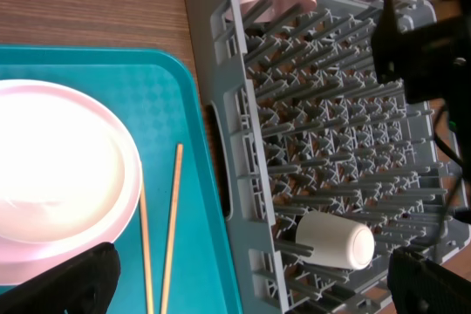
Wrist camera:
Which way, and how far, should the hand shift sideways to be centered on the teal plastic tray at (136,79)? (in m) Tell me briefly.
0.142 meters to the left or so.
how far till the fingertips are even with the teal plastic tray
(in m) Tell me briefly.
That'd be 0.275 meters.
